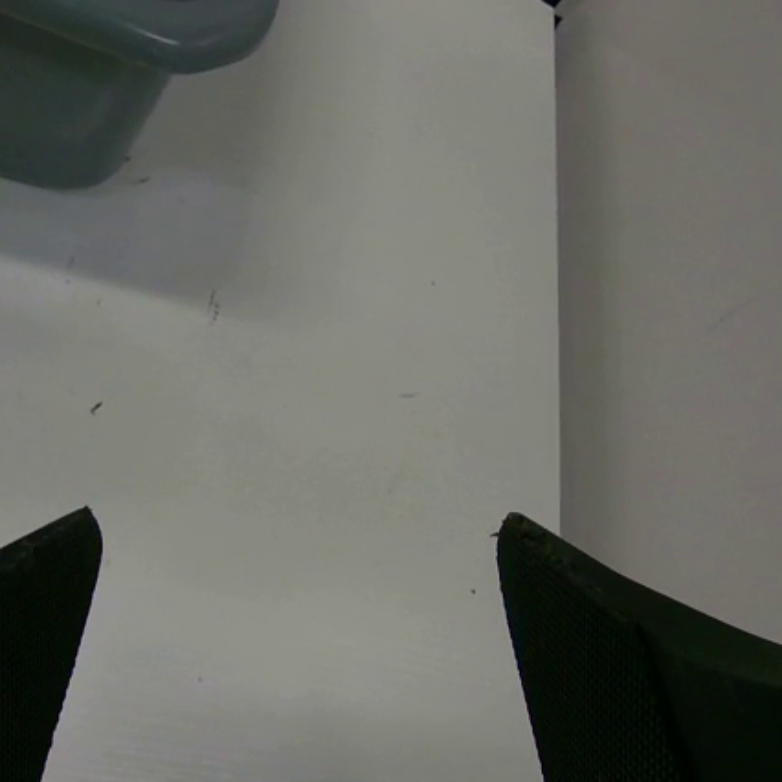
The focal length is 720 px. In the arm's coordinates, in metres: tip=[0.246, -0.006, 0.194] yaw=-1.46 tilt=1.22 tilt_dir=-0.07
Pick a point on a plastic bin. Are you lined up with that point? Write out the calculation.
Plastic bin: pixel (24, 90)
Going straight down, the gripper lands at: (131, 597)
Gap right in the image ≈ -0.069 m
Gap up in the image ≈ 0.179 m
Image right, in the arm's axes = (cos(yaw), sin(yaw)) = (cos(-1.46), sin(-1.46)) = (0.111, -0.994)
Image up, in the arm's axes = (-sin(yaw), cos(yaw)) = (0.994, 0.111)
Move = gap right · image right + gap up · image up = -0.069 · (0.111, -0.994) + 0.179 · (0.994, 0.111) = (0.170, 0.088) m
Target = tip + move = (0.246, -0.006) + (0.170, 0.088) = (0.416, 0.082) m
Distance to move = √(0.170² + 0.088²) = 0.191 m
Lined up (within 0.02 m)? 0.191 ≥ 0.02, so no
